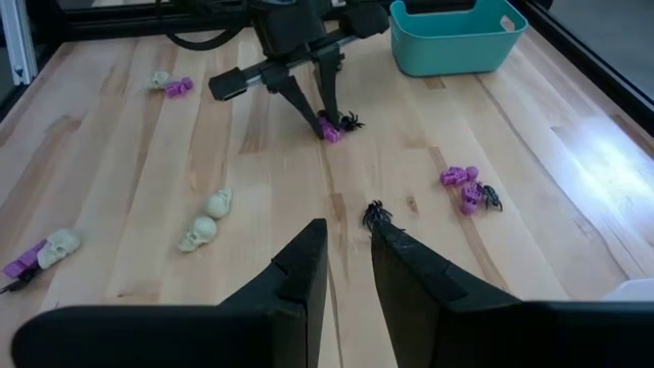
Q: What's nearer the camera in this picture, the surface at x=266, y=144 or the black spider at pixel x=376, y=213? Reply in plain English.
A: For the surface at x=266, y=144 versus the black spider at pixel x=376, y=213, closer to the camera is the black spider at pixel x=376, y=213.
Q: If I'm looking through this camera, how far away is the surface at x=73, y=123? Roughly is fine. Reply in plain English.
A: In this image, the depth of the surface at x=73, y=123 is roughly 385 mm.
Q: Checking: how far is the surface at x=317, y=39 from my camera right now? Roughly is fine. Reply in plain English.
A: The surface at x=317, y=39 appears at a camera distance of 313 mm.
